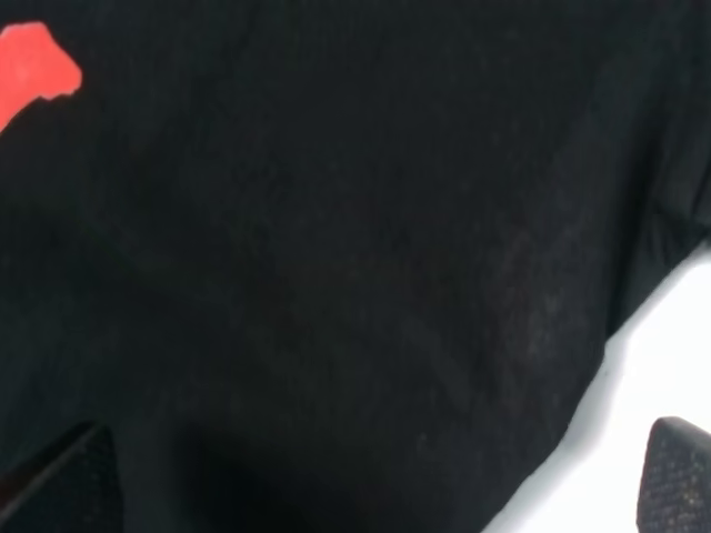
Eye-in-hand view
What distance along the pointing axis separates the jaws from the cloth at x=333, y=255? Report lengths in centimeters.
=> 1.7
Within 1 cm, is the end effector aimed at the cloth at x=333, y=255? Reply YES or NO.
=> NO
